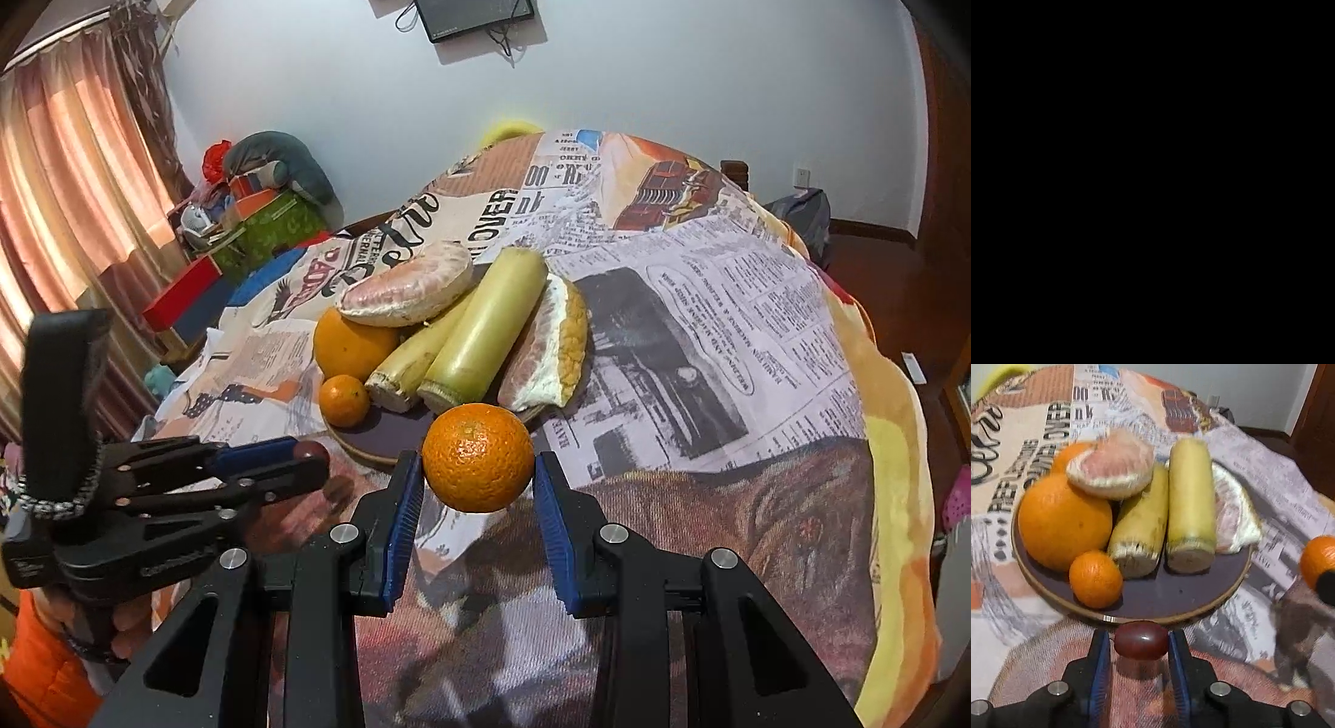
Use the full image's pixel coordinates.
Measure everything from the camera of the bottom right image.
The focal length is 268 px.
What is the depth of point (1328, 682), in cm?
14.2
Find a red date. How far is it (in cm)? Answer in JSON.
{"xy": [1140, 645], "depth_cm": 11.7}
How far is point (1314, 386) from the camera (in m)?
1.400
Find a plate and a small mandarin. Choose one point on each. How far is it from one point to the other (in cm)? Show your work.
Plate: at (1153, 601), depth: about 17.4 cm
Small mandarin: at (1095, 578), depth: about 14.4 cm
Gap in the image plane: about 3.6 cm
Depth gap = 17.4 - 14.4 = 3.0 cm
Total distance = sqrt(gap in the image plane^2 + depth gap^2) = sqrt(3.6^2 + 3.0^2) = 4.7 cm
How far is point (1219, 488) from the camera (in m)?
0.217
